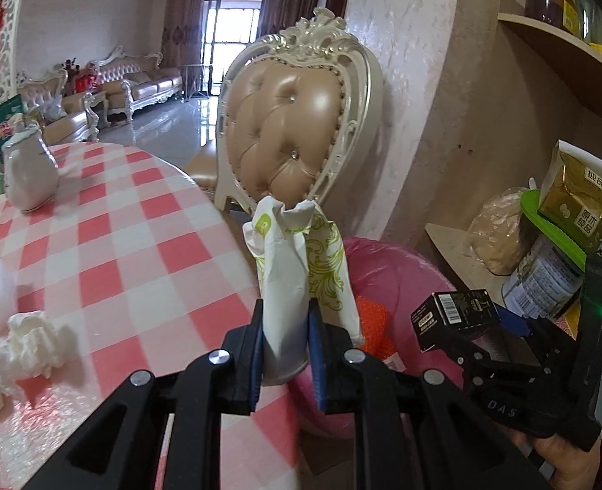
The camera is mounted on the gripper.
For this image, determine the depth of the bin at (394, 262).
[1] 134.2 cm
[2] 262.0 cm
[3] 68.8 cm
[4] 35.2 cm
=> 4
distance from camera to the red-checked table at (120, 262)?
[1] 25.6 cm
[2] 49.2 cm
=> 1
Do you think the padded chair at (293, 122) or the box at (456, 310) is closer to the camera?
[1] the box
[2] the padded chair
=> 1
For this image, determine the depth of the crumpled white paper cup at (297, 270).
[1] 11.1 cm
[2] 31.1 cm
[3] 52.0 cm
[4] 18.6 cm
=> 1
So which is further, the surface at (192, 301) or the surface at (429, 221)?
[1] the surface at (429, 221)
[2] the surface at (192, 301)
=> 1
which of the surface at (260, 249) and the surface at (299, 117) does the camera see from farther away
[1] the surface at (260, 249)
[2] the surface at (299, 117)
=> 2
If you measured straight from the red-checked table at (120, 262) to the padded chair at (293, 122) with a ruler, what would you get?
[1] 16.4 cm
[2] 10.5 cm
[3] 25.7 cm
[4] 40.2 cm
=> 4
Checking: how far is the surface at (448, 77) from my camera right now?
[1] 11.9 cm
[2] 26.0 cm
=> 2
